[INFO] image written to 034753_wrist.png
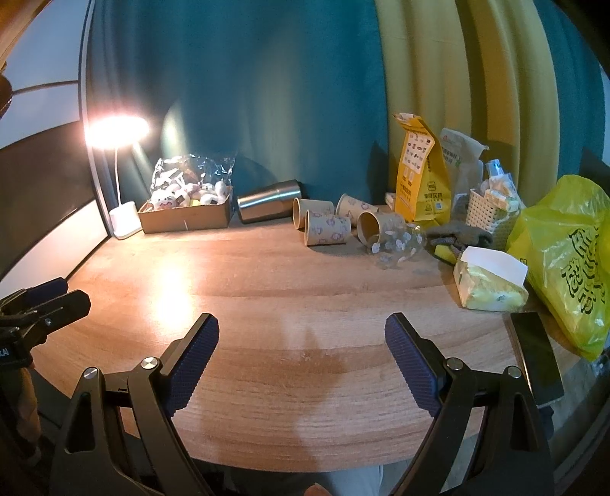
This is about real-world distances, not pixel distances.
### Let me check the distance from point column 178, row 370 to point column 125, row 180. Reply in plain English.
Somewhere around 71.2 cm.

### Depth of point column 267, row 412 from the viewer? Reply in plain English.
19.8 cm, roughly.

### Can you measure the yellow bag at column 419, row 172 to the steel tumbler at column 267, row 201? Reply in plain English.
approx 34.4 cm

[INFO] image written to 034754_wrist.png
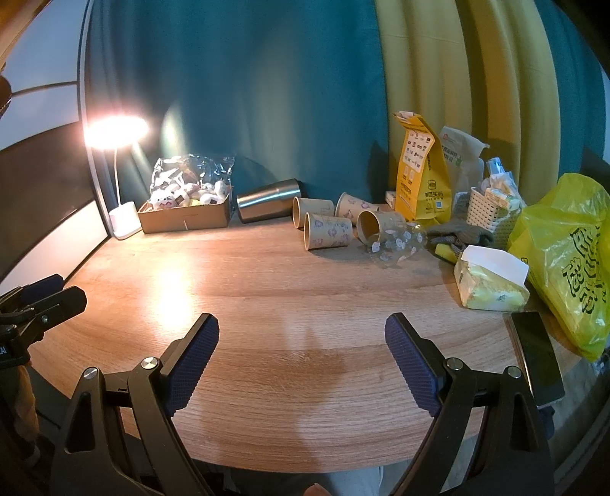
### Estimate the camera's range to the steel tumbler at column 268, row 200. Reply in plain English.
Approximately 54.0 cm.

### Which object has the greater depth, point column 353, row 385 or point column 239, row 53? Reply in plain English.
I'd go with point column 239, row 53.

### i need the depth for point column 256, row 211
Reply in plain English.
Roughly 54.2 cm from the viewpoint.

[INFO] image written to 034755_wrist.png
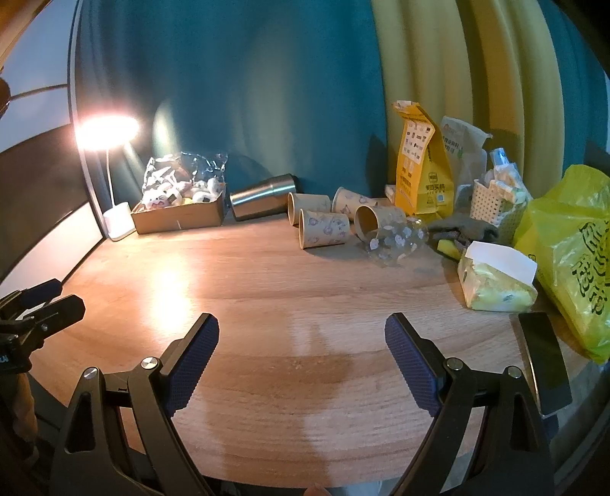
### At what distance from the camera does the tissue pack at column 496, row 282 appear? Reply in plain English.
It's roughly 23.4 cm from the lens.

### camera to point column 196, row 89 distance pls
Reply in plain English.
Roughly 43.3 cm from the viewpoint.

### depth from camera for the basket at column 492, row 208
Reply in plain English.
It's about 32.3 cm away.

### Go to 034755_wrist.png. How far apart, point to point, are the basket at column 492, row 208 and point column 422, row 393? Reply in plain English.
roughly 41.8 cm

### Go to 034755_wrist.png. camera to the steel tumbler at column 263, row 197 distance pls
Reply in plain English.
The camera is 51.8 cm from the steel tumbler at column 263, row 197.

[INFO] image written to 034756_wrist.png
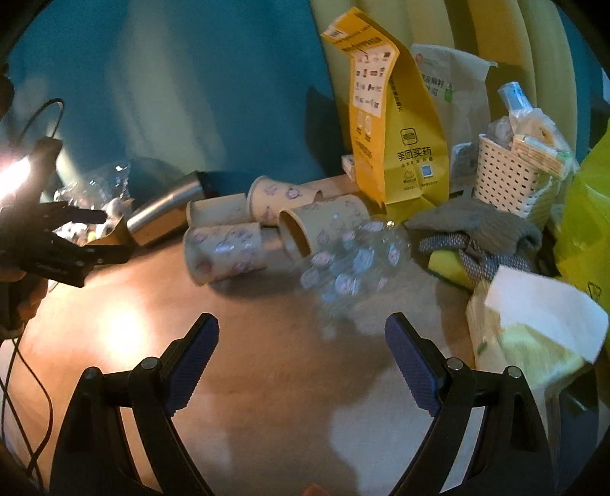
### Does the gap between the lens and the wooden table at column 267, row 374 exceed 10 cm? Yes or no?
Yes

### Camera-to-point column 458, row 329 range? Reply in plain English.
It's about 16.5 cm away.

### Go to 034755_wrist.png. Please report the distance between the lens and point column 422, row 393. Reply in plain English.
The camera is 6.7 cm from point column 422, row 393.

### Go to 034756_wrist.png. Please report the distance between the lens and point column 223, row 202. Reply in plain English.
30.8 cm from the camera.

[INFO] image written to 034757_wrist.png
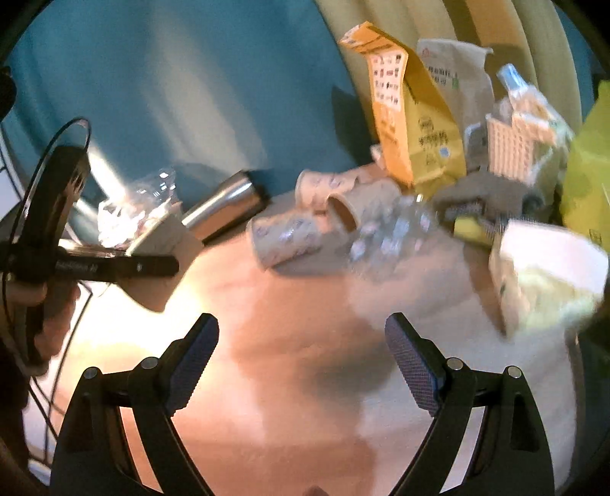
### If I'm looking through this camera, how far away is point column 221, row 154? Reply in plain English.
Around 43.7 cm.

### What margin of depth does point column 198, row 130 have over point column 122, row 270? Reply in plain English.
26.9 cm behind.

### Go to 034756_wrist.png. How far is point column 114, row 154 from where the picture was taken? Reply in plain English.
33.1 cm from the camera.

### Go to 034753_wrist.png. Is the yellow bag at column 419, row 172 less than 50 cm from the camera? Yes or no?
Yes

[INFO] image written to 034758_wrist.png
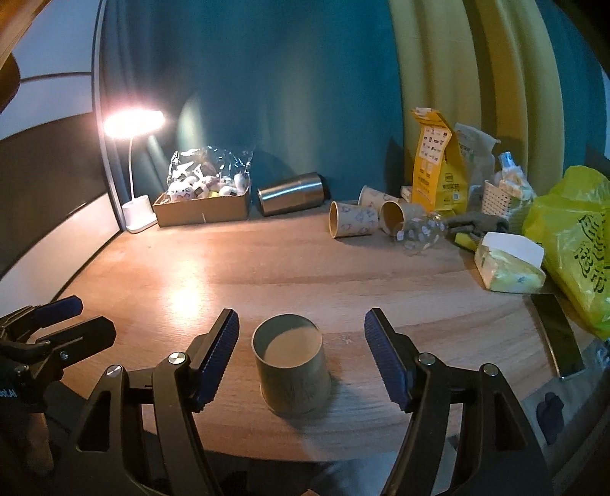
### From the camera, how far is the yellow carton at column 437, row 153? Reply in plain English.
About 40.9 cm.

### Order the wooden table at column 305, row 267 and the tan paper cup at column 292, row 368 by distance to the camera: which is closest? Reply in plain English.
The tan paper cup is nearer.

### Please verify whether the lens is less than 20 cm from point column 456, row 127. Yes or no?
No

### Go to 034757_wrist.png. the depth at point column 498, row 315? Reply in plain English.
Point column 498, row 315 sits about 15.9 cm away.

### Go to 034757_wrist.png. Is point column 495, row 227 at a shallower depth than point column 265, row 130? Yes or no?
Yes

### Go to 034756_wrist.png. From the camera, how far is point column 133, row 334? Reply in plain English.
About 22.4 cm.

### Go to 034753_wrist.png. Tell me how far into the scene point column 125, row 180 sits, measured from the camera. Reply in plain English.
53.2 cm, roughly.

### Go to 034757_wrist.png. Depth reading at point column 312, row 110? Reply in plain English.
Roughly 39.3 cm.

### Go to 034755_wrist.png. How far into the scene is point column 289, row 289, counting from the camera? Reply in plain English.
Looks like 34.2 cm.

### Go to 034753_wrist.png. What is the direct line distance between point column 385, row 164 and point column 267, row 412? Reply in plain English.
Approximately 63.5 cm.

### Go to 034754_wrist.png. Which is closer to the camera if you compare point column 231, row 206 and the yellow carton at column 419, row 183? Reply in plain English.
The nearer one is the yellow carton at column 419, row 183.

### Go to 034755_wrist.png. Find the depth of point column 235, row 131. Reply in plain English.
Estimated at 52.2 cm.

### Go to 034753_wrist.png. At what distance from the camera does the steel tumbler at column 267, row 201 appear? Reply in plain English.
Close to 54.1 cm.

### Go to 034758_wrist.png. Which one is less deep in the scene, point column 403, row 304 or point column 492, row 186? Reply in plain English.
Point column 403, row 304 is closer to the camera.

